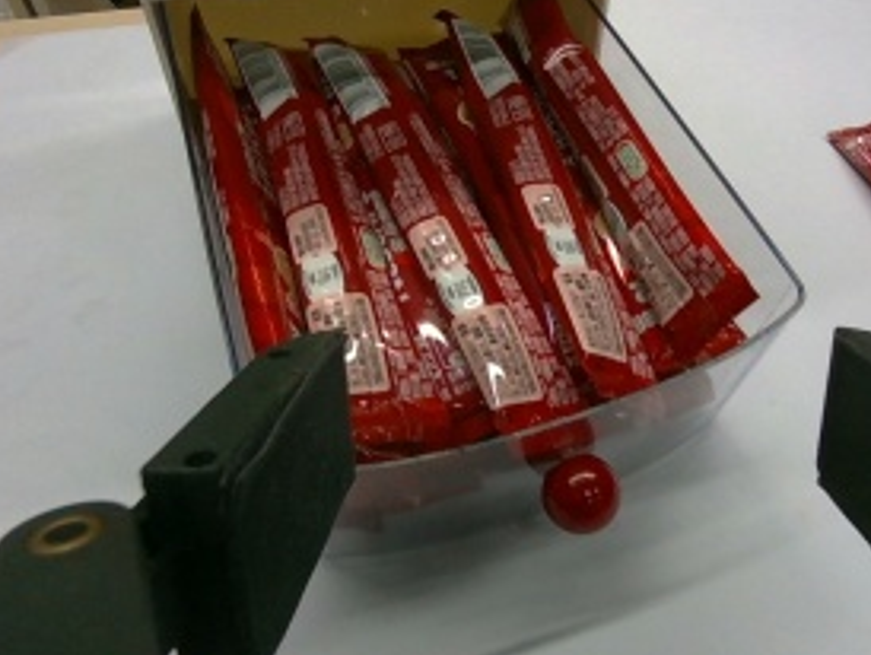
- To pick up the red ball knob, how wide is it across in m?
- Approximately 0.017 meters.
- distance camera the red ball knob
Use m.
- Looks like 0.149 meters.
